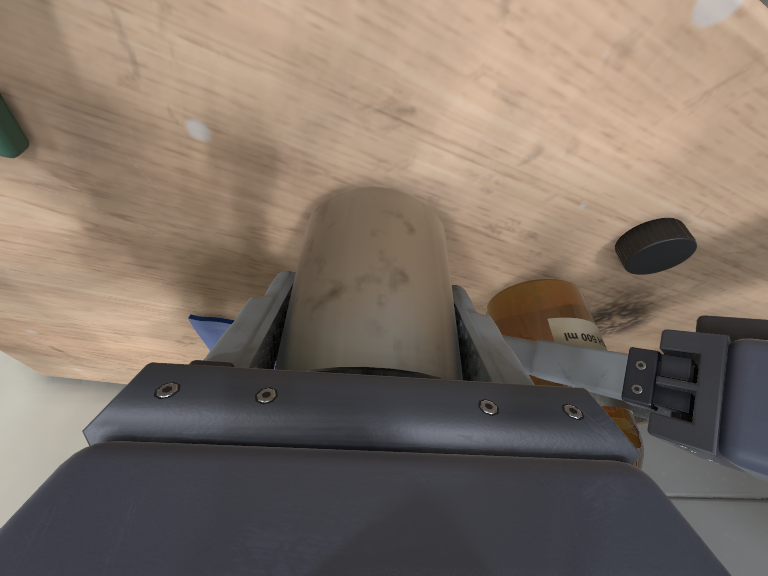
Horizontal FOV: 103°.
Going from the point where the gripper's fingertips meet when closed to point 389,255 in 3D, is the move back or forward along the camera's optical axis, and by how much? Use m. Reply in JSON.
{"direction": "back", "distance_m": 0.048}

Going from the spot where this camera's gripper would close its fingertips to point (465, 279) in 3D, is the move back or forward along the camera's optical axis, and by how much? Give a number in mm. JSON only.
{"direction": "forward", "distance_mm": 62}

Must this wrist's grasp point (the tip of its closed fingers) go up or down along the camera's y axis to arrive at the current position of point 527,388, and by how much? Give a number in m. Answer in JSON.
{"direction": "down", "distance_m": 0.022}

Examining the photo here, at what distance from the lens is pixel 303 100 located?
0.408 ft

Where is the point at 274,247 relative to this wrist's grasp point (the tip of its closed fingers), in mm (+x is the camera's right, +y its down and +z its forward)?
(-65, -30, 37)

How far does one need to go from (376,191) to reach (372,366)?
0.08m

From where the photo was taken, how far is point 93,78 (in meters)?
0.12

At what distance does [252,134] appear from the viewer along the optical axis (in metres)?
0.14

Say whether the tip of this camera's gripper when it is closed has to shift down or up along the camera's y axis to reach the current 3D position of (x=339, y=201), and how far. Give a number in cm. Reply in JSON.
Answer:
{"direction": "up", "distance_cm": 4.2}

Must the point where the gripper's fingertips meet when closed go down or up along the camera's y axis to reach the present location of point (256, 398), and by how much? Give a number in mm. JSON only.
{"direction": "down", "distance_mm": 20}

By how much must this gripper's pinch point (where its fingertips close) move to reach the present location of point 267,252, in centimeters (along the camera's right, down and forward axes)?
(-7.2, -2.7, 4.1)

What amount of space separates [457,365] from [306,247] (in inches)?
3.15

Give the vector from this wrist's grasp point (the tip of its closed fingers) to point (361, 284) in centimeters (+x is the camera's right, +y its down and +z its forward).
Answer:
(-0.2, -0.5, -5.6)

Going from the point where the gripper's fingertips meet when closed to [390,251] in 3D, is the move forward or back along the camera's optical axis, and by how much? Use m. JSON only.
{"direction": "back", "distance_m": 0.046}

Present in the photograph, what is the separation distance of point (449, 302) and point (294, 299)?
0.06 m

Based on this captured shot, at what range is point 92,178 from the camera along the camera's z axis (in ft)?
0.52

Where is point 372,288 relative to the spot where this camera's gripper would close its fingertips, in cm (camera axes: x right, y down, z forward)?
(0.2, -0.3, -5.7)

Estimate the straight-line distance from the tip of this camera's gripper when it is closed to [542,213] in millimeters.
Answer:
106

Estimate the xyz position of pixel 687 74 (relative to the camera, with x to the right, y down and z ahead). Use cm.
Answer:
(11.3, -8.0, 11.4)

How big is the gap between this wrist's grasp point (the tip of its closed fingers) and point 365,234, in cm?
4.9
